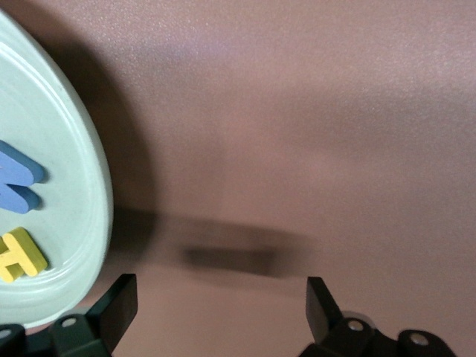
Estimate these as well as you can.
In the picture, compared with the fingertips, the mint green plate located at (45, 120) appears higher.
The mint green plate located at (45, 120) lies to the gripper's left.
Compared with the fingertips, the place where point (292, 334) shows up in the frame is lower.
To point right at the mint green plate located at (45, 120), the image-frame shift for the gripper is up.
